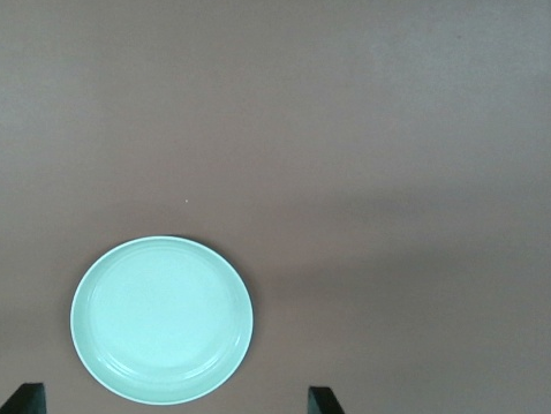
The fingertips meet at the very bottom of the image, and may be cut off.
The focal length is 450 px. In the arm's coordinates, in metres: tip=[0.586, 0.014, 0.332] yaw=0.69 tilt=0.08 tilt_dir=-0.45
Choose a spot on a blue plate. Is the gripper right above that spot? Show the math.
Blue plate: at (163, 315)
Where the gripper would land: (187, 231)
Offset right in the image ≈ -0.029 m
Offset up in the image ≈ -0.095 m
Image right, in the arm's axes = (cos(yaw), sin(yaw)) = (cos(0.69), sin(0.69)) = (0.771, 0.637)
Image up, in the arm's axes = (-sin(yaw), cos(yaw)) = (-0.637, 0.771)
Move = offset right × image right + offset up × image up = -0.029 × (0.771, 0.637) + (-0.095) × (-0.637, 0.771) = (0.038, -0.092) m
Goal = tip + move = (0.586, 0.014) + (0.038, -0.092) = (0.624, -0.078) m
Length of the move = √(0.038² + (-0.092)²) = 0.100 m
Lined up (within 0.02 m)? 0.100 ≥ 0.02, so no
